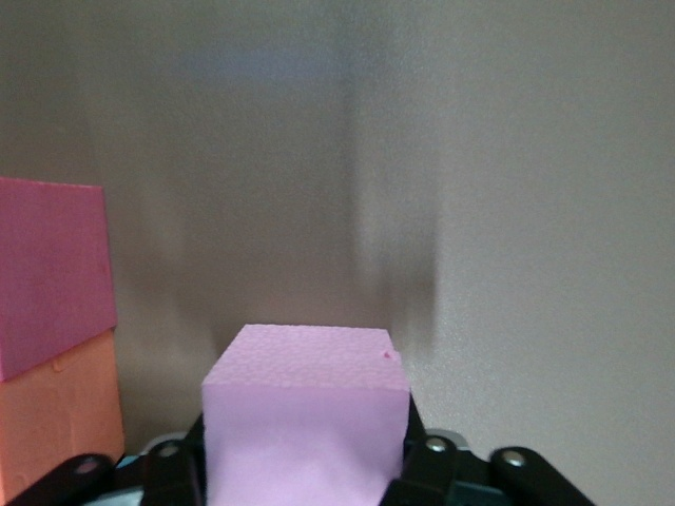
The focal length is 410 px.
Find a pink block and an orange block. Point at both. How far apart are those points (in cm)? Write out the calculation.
Pink block: at (306, 403), depth ≈ 11.6 cm
Orange block: at (59, 408), depth ≈ 14.1 cm
Gap in the image plane ≈ 8.9 cm
Depth gap = 14.1 − 11.6 = 2.5 cm
Straight-line distance = √(gap in the image plane² + depth gap²) = √(8.9² + 2.5²) = 9.2 cm
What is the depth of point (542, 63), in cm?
16.2
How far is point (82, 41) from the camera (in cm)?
16.3
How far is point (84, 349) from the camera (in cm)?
15.6
